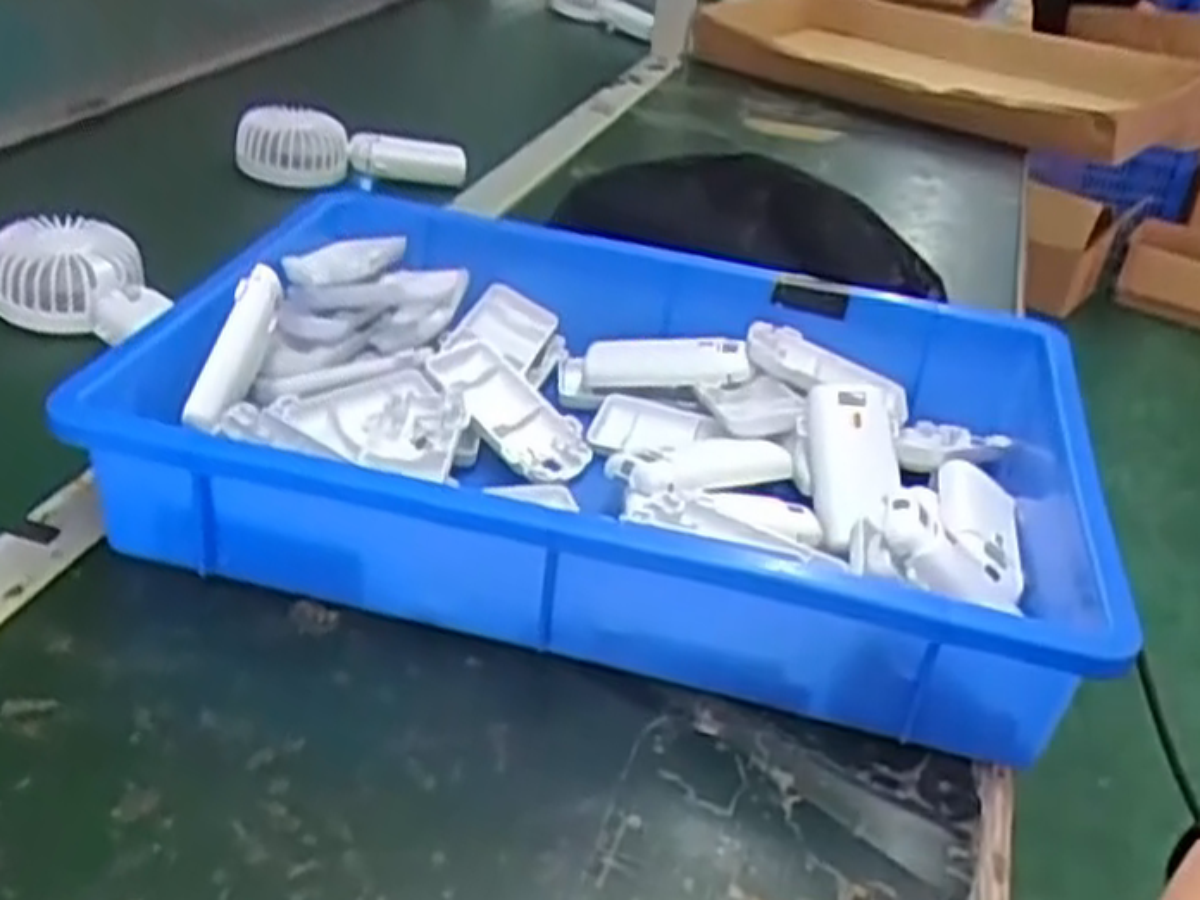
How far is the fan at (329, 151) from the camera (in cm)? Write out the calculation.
Edge pixels: (234, 142), (467, 164)
Real size ≈ 20.0 cm
Apparent size = √((467 - 234)² + (164 - 142)²) = 234 px
Focal length ≈ 1200 px
Depth = focal length · real size / apparent size = 1200 · 20.0 / 234 = 102.6 cm
